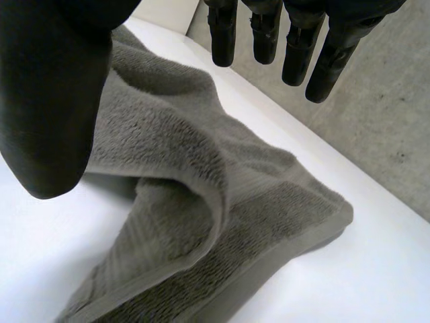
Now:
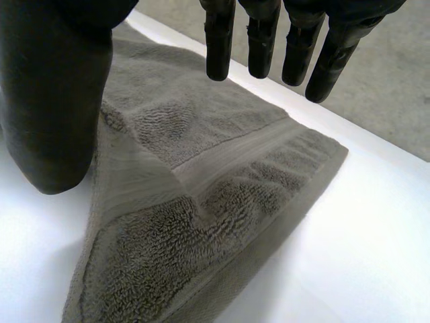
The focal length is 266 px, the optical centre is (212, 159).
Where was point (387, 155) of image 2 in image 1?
out of view
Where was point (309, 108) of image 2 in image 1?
[374, 191]
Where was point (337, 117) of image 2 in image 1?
[405, 207]
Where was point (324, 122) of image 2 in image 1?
[391, 214]
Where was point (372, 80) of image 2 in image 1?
out of view
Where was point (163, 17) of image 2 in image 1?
[236, 64]
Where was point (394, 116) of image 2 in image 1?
out of view
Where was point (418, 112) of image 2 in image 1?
out of view
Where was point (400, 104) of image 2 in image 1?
out of view
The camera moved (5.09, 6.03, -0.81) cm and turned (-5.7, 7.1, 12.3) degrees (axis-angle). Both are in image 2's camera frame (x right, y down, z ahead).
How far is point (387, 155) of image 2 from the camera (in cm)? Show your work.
Match in image 1: out of view, so can't triangulate
Depth ~ 50.0 cm
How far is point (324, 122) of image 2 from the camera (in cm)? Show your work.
Match in image 1: (391, 214)
Lens distortion: small
Corrected for the turn = (391, 214) rotated by (5.7, -7.1, -12.3) degrees = (350, 151)
Disparity in y = 151 - 122 = 29 px
Pixels from centre = 151 - 159 = -8 px
Depth = (focal length * move down - pixels from centre * move ahead) / disparity = (266 * 6.03 - (-8) * (-0.81)) / 29 = (1603.98 - 6.48) / 29 = 1597.5 / 29 = 55.1 cm
